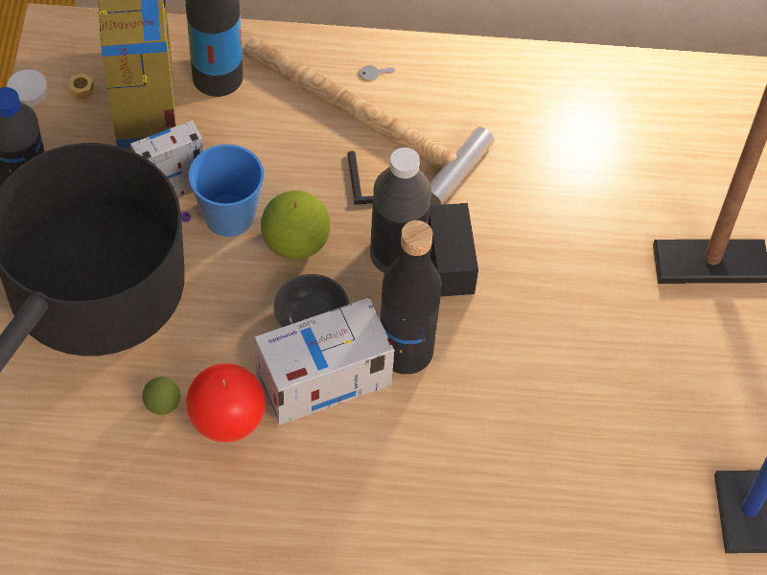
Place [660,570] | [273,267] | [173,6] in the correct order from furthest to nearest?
[173,6], [273,267], [660,570]

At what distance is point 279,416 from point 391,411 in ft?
0.395

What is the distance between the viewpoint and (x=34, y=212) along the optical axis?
1927 millimetres

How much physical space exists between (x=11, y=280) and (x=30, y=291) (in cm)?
2.4

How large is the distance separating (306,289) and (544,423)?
0.971ft

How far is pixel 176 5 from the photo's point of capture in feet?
8.132

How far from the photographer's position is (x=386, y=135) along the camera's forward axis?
2.020 metres

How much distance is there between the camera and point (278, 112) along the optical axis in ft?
6.721

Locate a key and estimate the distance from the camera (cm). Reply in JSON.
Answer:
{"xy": [373, 72], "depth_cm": 208.0}

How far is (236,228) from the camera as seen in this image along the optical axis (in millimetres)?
1941

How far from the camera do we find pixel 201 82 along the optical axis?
204.3 centimetres

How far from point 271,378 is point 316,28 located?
52.4cm

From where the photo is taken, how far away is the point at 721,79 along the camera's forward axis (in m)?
2.098

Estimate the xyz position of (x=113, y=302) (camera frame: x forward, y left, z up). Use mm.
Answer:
(1785, 274, -15)

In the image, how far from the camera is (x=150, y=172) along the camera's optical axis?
187.8 centimetres

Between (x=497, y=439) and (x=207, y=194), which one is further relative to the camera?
(x=207, y=194)

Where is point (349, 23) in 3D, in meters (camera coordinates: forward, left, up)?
(2.489, 0.048, 0.374)

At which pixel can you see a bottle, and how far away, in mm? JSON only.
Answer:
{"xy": [411, 300], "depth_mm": 1751}

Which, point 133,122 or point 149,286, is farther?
point 133,122
